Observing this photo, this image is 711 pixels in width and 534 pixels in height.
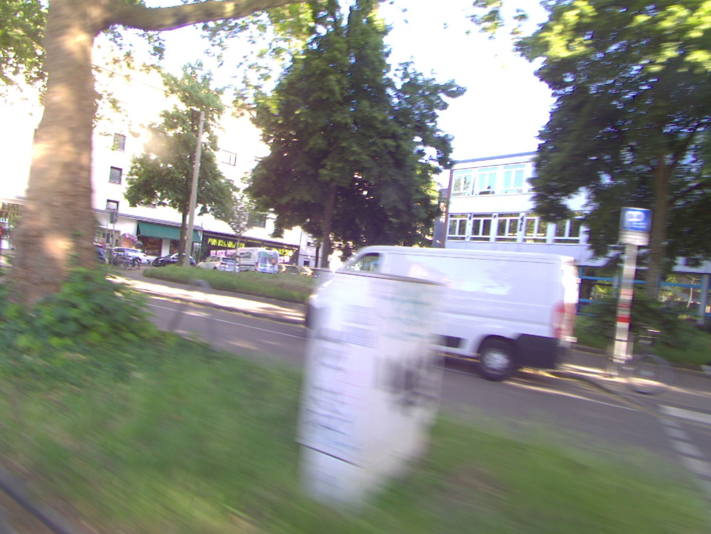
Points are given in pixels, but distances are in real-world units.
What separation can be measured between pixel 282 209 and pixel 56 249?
14.6 meters

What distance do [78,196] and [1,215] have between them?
4748cm

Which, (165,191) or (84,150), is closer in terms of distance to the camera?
(84,150)

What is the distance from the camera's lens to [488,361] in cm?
749

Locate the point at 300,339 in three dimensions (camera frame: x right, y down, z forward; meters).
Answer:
(-1.20, 1.53, 9.55)

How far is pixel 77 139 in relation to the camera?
5.30 meters

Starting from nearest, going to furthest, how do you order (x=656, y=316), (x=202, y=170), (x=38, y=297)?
(x=38, y=297), (x=656, y=316), (x=202, y=170)

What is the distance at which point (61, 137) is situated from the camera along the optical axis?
17.1ft

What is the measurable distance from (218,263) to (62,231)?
25514 millimetres

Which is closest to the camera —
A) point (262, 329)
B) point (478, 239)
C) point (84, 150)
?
point (84, 150)

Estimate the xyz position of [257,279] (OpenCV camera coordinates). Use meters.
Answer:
(-5.17, 0.62, 23.01)

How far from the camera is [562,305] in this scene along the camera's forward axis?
23.1 feet

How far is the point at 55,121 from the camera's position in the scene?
519 centimetres

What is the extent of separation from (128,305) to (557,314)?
6.53m

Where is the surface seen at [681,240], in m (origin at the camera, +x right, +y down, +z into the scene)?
(11.24, -0.87, 15.39)

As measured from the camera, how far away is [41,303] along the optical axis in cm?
493

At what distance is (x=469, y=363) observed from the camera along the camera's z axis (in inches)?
363

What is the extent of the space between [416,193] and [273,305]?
21.3 ft

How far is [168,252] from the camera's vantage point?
43.2 m

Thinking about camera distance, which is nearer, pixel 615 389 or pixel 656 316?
pixel 615 389

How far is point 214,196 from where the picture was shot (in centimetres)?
2916

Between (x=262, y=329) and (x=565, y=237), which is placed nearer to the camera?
(x=262, y=329)

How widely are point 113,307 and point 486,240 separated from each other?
42.4 metres
